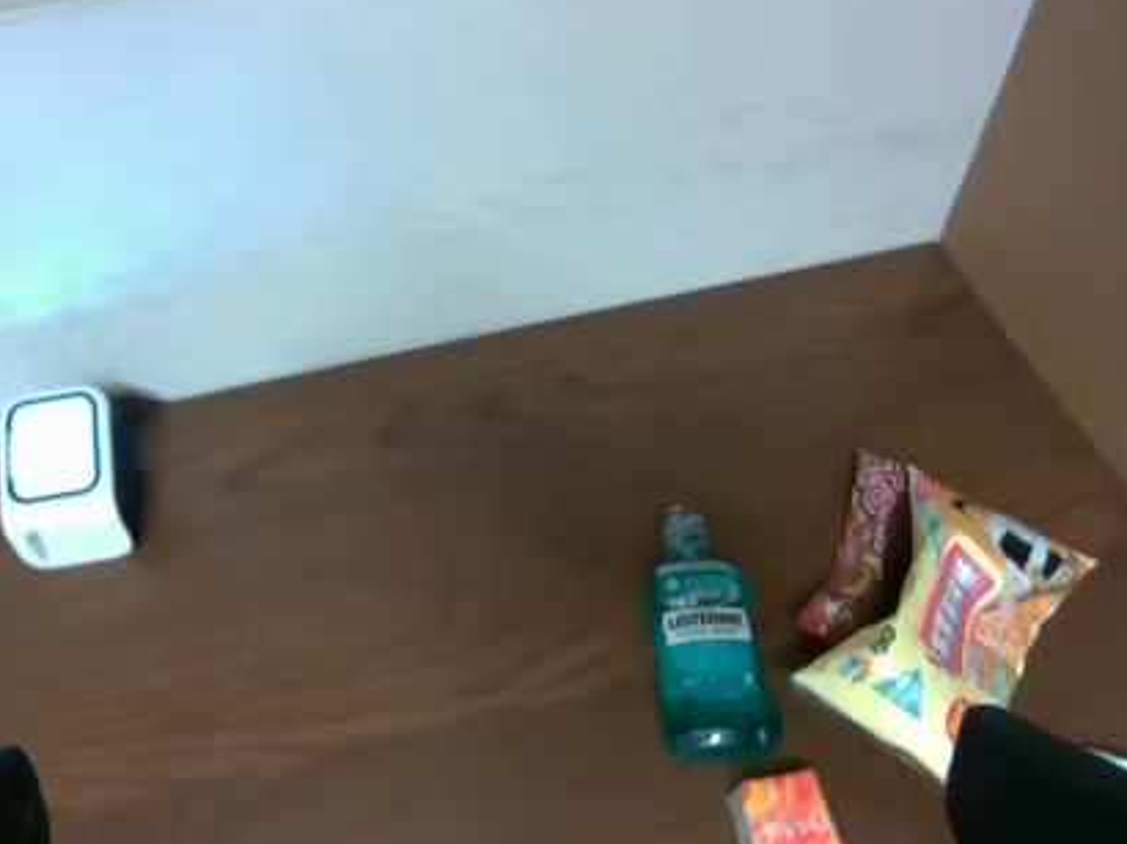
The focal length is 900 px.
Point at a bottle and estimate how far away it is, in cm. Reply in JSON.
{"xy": [718, 710], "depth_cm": 57.8}
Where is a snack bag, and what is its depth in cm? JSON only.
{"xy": [933, 661], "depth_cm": 56.0}
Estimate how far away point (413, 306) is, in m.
0.78
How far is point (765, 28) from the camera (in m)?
0.65
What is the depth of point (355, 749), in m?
0.62
